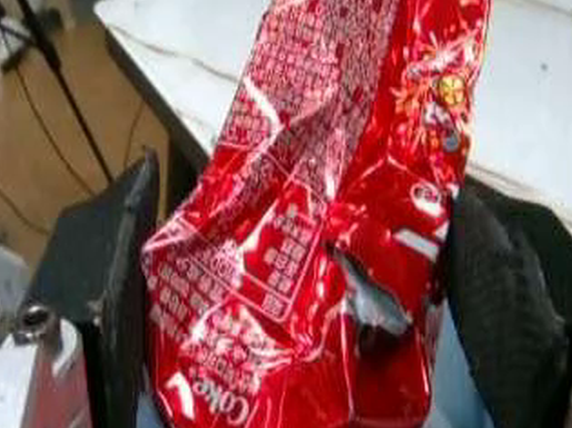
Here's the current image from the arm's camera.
(1) Depth to the spot at (x=153, y=82), please. [cm] Digits only.
Solution: 58.5
(2) how far away is the spot at (x=267, y=60) from the camera in this shot
[cm] Digits only.
Solution: 12.3
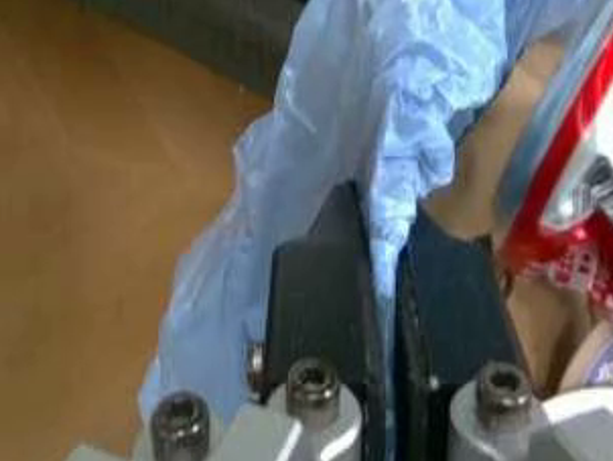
(3) Depth to the spot at (x=126, y=106), please. [cm] Digits only.
Solution: 105.8
(4) how far away is the spot at (x=250, y=7) from the camera in this shot
[cm] Digits only.
Solution: 109.5
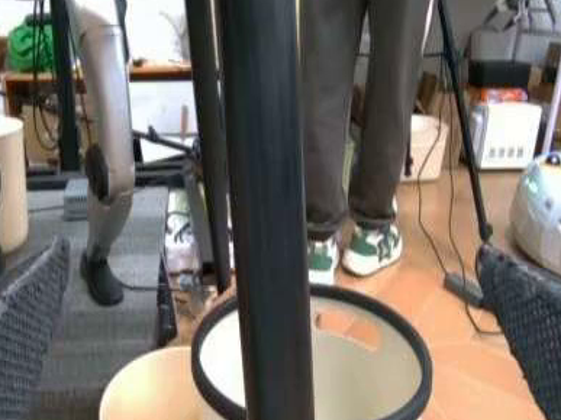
(5) Depth to the spot at (x=102, y=273), please. [cm] Digits only.
Solution: 114.0
(6) how far away is the spot at (x=163, y=71) from the camera in this shot
[cm] Digits only.
Solution: 219.9
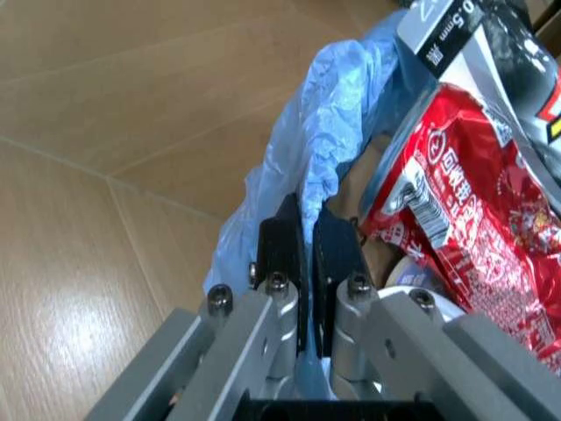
(7) Depth to the spot at (x=61, y=317), please. [cm] Digits only.
Solution: 28.7
(8) how far away is the spot at (x=379, y=202) from the camera in this shot
[cm] Digits only.
Solution: 10.0
